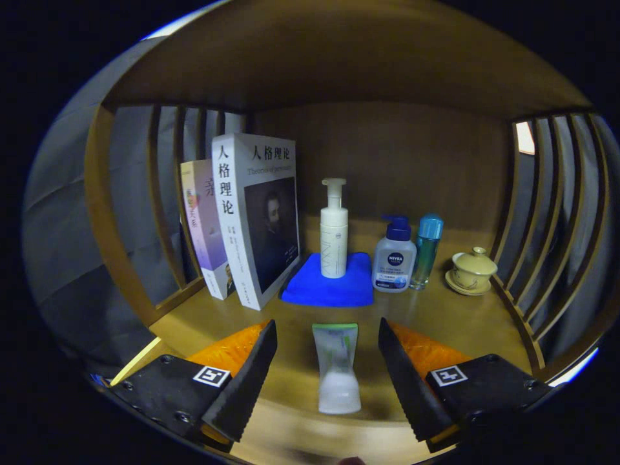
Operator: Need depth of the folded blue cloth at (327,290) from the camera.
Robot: 29.5 cm
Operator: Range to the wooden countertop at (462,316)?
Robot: 22.3 cm
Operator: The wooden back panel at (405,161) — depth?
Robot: 32.4 cm
